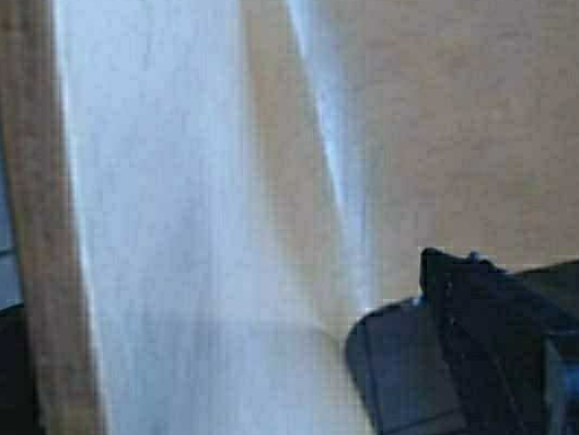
**Question:** Guess how far point [522, 109] is from the lens. Tell me briefly.
**Answer:** 52.2 cm or so.

**Question:** how far apart point [449, 212] and point [522, 109]
Tell me briefly.
**Answer:** Roughly 9.3 cm in a straight line.

**Question:** Range to point [497, 183]? Tell me briefly.
**Answer:** About 54.9 cm.

